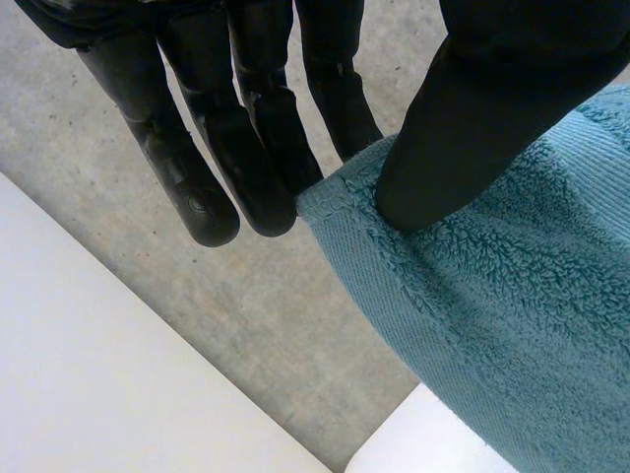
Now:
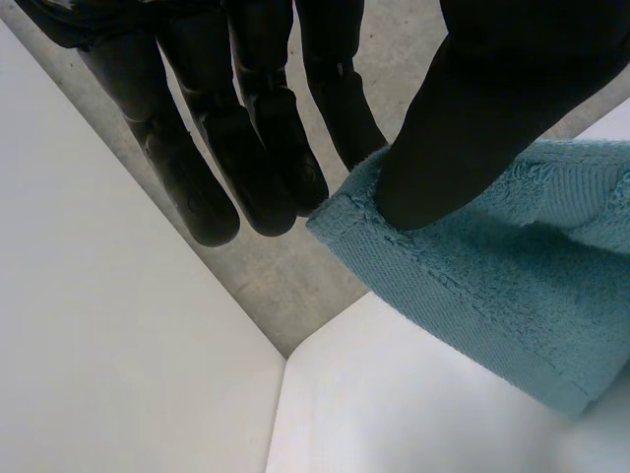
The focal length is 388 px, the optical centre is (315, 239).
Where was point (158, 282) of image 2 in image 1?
[227, 441]
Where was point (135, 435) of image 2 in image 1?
out of view
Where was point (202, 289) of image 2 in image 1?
[259, 431]
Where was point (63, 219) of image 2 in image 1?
[151, 411]
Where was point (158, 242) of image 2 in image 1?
[217, 398]
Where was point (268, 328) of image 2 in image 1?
[318, 450]
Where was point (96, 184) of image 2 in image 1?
[163, 362]
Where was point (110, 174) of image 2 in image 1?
[169, 345]
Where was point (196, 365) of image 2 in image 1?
out of view
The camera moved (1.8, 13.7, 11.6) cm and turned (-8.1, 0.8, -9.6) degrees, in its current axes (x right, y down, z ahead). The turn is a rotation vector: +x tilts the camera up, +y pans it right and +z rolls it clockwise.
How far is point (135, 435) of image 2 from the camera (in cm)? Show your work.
Match in image 1: out of view, so can't triangulate
Depth by eye ≈ 31.7 cm
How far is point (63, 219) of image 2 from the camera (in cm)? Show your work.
Match in image 1: (151, 411)
Lens distortion: small
Without the rotation = (151, 411) rotated by (8.1, -0.8, 9.6) degrees = (131, 322)
Disparity in y = 322 − 219 = 103 px
Pixels from centre = 322 − 239 = 83 px
Depth = (focal length × move down − pixels from centre × move ahead) ÷ disparity = (388 × 13.7 − 83 × 11.6) ÷ 103 = (5315.6 − 962.8) ÷ 103 = 4352.8 ÷ 103 = 42.3 cm
